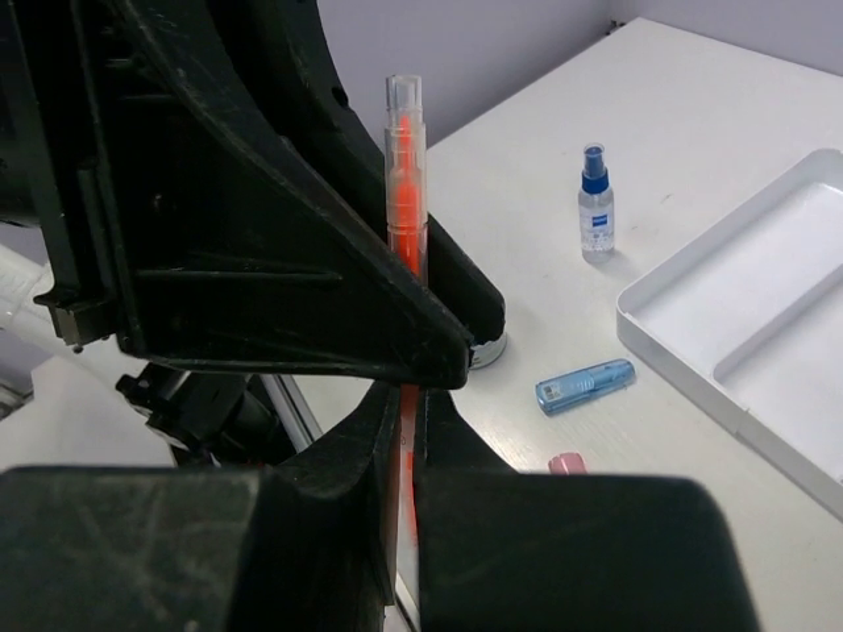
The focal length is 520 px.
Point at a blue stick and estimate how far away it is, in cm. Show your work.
Pixel: (585, 385)
Endpoints: (537, 401), (634, 369)
Apparent size = sqrt((634 - 537)^2 + (401 - 369)^2) = 102 px
True size ≈ 8.6 cm
Depth = focal length * true size / apparent size = 520 * 8.6 / 102 = 43.8 cm
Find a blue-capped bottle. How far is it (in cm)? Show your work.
Pixel: (596, 204)
Endpoints: (578, 204), (613, 204)
Apparent size = 613 - 578 = 35 px
True size ≈ 3.0 cm
Depth = focal length * true size / apparent size = 520 * 3.0 / 35 = 44.6 cm
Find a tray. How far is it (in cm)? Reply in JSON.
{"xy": [736, 357], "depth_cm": 40.8}
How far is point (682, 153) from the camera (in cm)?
57.9
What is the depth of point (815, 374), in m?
0.40
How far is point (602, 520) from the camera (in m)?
0.03
